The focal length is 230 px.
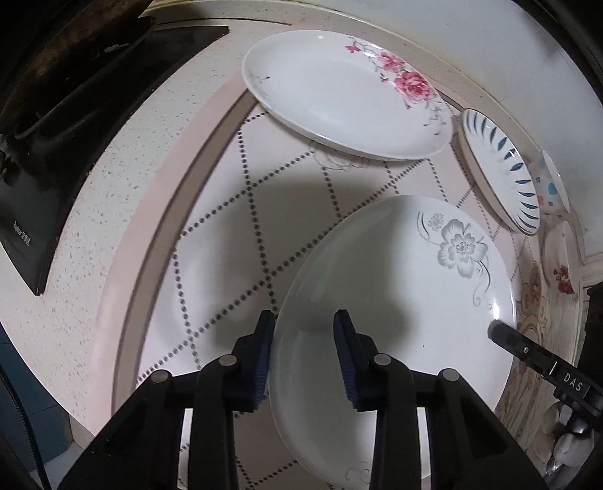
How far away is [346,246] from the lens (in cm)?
12.2

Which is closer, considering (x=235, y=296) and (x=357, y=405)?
(x=357, y=405)

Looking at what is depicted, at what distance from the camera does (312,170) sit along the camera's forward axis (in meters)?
0.167

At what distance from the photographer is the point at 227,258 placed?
0.143 m

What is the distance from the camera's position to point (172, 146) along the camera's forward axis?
15.6 centimetres

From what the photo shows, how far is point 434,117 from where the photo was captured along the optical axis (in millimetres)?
190

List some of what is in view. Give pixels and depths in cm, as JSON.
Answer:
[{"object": "grey-flower plate", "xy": [407, 300], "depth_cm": 14.0}, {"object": "pink-rose plate", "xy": [339, 102], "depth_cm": 18.8}]

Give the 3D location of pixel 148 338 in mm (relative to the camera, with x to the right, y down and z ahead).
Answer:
(-103, 56, 122)

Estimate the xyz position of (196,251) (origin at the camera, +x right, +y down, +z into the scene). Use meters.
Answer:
(-0.070, -0.002, 0.140)

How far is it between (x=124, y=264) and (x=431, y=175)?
0.270m

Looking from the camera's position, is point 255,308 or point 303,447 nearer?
point 303,447

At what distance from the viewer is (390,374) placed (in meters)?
0.064

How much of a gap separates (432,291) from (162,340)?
18.6cm

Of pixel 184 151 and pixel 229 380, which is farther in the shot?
pixel 184 151

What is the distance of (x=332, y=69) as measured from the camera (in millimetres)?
203

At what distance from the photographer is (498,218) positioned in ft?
0.649

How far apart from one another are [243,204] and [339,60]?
0.228 meters

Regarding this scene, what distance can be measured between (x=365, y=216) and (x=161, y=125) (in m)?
0.194
